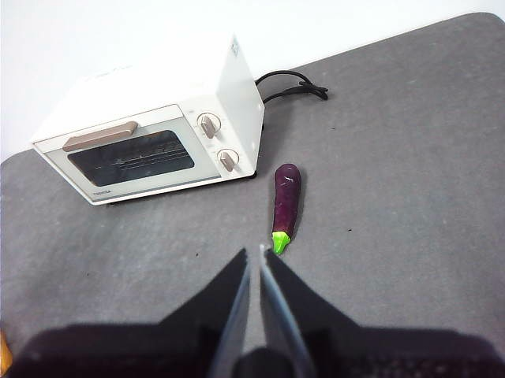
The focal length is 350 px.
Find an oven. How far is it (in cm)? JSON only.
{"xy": [150, 133], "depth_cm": 57.8}
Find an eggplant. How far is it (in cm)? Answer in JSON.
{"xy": [286, 197], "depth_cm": 55.2}
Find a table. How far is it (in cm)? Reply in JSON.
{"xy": [409, 157], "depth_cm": 56.8}
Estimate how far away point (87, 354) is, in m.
0.051
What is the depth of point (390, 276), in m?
0.447
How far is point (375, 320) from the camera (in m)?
0.418
